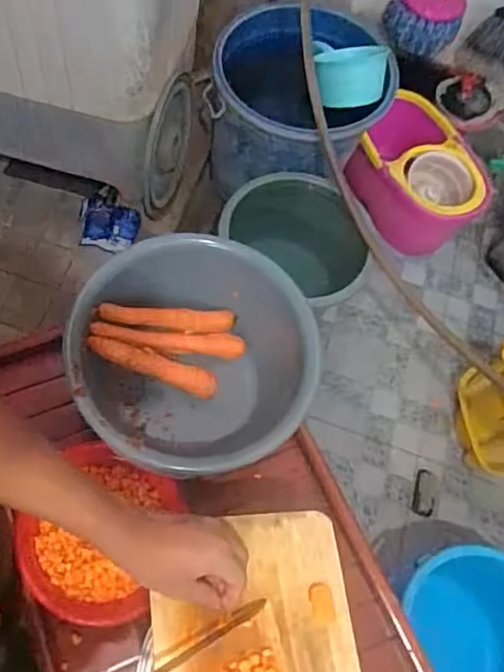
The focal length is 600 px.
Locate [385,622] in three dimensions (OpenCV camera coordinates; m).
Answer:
(0.152, 0.348, 0.784)

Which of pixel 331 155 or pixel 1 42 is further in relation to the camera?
pixel 331 155

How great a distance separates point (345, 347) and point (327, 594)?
1045mm

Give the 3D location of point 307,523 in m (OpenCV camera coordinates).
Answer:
(0.046, 0.180, 0.604)

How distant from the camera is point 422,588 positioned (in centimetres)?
118.2

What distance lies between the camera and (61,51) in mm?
1063

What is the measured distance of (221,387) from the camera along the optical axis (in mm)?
842

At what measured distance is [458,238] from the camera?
1767mm

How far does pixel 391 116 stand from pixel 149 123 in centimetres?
76.6

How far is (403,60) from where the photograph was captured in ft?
5.654

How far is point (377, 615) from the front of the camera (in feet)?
2.569

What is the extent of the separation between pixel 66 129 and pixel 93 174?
6.35 inches

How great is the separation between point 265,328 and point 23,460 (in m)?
0.451

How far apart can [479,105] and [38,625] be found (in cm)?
173.8

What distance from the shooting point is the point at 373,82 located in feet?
4.925

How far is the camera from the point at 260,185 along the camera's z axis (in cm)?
139.5

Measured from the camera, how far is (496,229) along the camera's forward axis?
1.866 m

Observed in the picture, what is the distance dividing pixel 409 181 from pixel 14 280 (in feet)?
3.509

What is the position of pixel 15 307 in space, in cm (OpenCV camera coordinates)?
(-63.3, -7.9, 148.4)
